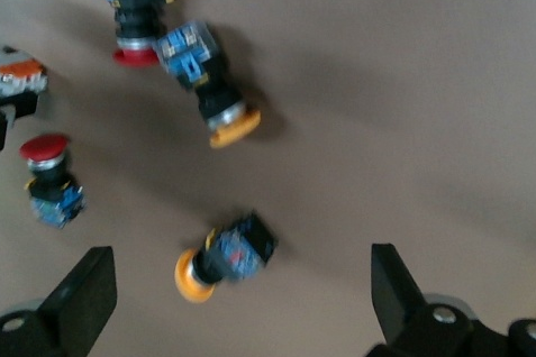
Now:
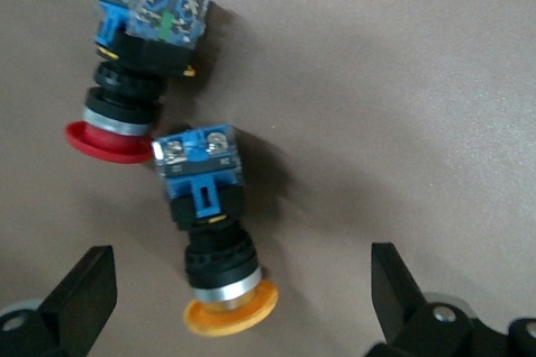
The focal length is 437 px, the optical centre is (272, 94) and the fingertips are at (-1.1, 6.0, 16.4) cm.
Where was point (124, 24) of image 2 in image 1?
out of view
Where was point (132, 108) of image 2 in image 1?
[142, 32]
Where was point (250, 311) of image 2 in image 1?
[241, 122]
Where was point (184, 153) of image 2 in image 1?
[172, 45]
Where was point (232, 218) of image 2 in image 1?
[215, 75]
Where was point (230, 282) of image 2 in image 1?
[224, 109]
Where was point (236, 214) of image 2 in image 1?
[218, 73]
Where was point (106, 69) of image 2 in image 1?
[117, 14]
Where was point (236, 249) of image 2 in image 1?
[223, 91]
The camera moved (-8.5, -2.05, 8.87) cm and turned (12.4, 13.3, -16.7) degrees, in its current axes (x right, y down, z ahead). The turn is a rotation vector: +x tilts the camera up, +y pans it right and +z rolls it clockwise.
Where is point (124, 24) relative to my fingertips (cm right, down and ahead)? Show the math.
In image 1: out of view, so can't triangulate
Depth ~ 16.7 cm
Right of the camera = (x - centre x) * depth / focal length = (124 - 272) * 16.7 / 437 = -5.7 cm
Down from the camera = (y - centre y) * depth / focal length = (24 - 94) * 16.7 / 437 = -2.7 cm
From the fingertips = (right, down, depth) - fingertips = (-5.7, -2.7, 16.7) - (-1.1, 6.0, 16.4) = (-4.6, -8.7, 0.3) cm
Would closing now pinch that exact spot? no
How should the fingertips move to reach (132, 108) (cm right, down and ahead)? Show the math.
In image 1: (142, 32)
Lens distortion: small
Corrected for the turn = (142, 32) rotated by (-12.4, -13.3, 16.7) degrees = (38, 72)
Parallax in x = 38 - 132 = -94 px
Pixels from centre = 38 - 272 = -234 px
Depth = (focal length * move right - pixels from centre * move ahead) / parallax = (437 * (-8.5) - (-234) * 8.87) / (-94) = (-3714.5 - (-2075.58)) / (-94) = -1638.92 / (-94) = 17.4 cm
Right of the camera = (x - centre x) * depth / focal length = (132 - 272) * 17.4 / 437 = -5.6 cm
Down from the camera = (y - centre y) * depth / focal length = (108 - 94) * 17.4 / 437 = 0.6 cm
From the fingertips = (right, down, depth) - fingertips = (-5.6, 0.6, 17.4) - (-1.1, 6.0, 16.4) = (-4.5, -5.4, 1.0) cm
Would closing now pinch that exact spot? no
